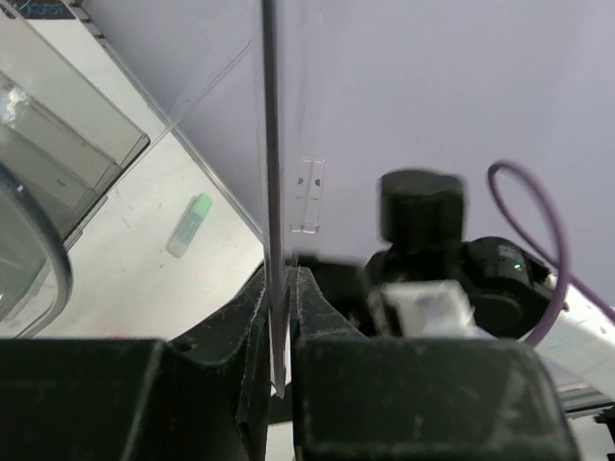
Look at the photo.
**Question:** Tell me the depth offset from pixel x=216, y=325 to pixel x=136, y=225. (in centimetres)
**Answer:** about 40.8 cm

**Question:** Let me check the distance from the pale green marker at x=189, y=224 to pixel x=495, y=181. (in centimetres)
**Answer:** about 45.1 cm

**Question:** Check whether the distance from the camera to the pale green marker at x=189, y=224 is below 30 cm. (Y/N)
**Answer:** N

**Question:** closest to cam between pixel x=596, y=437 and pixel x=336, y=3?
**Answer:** pixel x=596, y=437

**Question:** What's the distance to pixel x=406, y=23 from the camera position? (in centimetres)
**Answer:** about 52.9 cm

